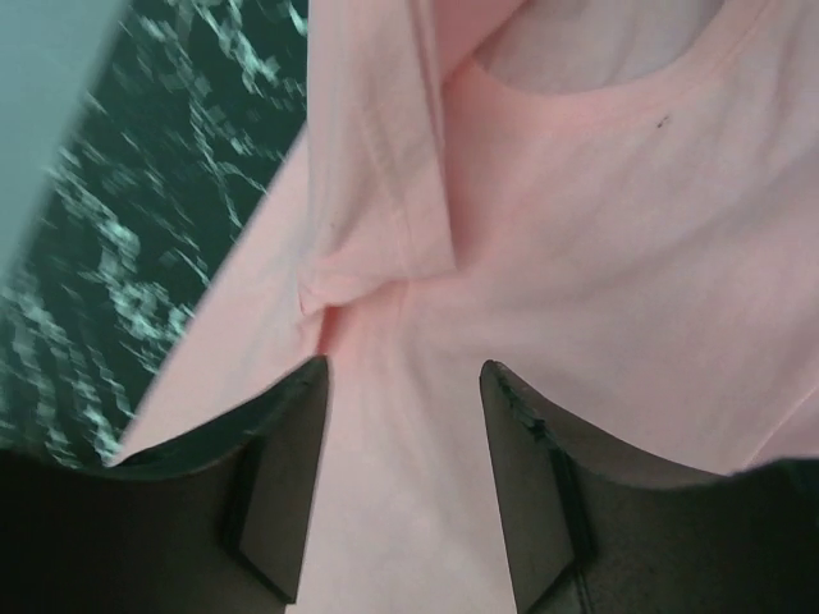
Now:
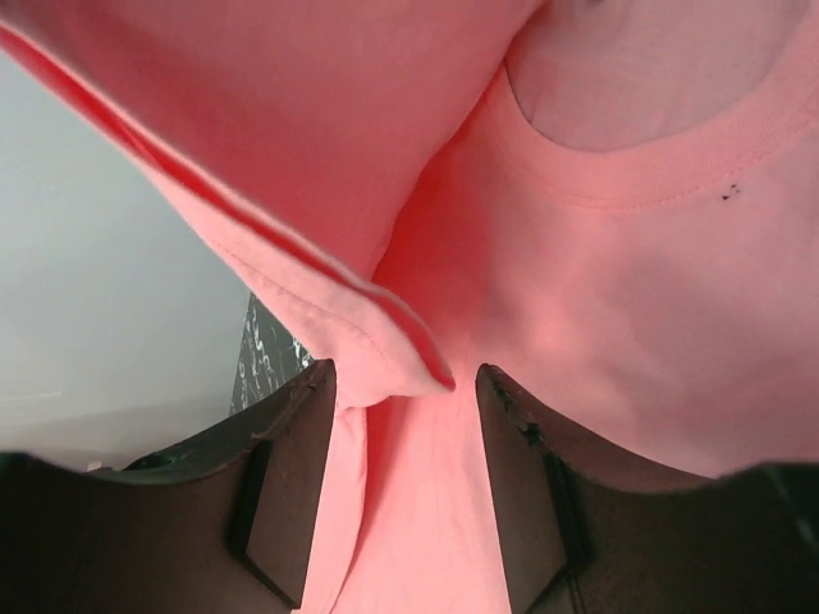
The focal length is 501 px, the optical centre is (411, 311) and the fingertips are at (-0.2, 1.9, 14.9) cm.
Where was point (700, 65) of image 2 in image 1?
[640, 38]
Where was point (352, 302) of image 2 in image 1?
[421, 163]
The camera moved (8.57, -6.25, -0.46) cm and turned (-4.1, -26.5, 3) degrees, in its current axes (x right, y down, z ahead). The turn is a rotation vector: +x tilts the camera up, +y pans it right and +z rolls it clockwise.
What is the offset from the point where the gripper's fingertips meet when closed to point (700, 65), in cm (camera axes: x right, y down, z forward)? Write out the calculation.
Match in image 1: (640, 38)
Lens distortion: small
With the camera's turn undone = (640, 38) rotated by (4.1, 26.5, -3) degrees = (1033, -177)
Shift in x = 1033 - 700 = 333 px
Pixels from centre = 1033 - 411 = 622 px
Depth = (focal length * move right - pixels from centre * move ahead) / shift = (501 * 8.57 - 622 * (-0.46)) / 333 = (4293.57 - (-286.12)) / 333 = 4579.69 / 333 = 13.8 cm
Right of the camera ≈ 8.1 cm
Down from the camera ≈ -6.9 cm
From the fingertips = (right, down, depth) - fingertips = (8.1, -6.9, 13.8) - (-0.2, 1.9, 14.9) = (8.3, -8.8, -1.1) cm
If I closed now, would that point be between the fingertips? no
